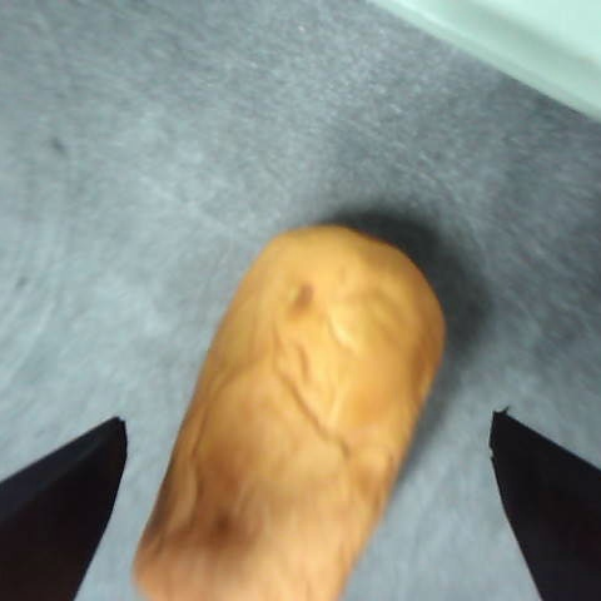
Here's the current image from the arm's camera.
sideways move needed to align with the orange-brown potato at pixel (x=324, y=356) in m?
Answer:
0.002 right
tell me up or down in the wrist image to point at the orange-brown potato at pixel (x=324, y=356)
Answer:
up
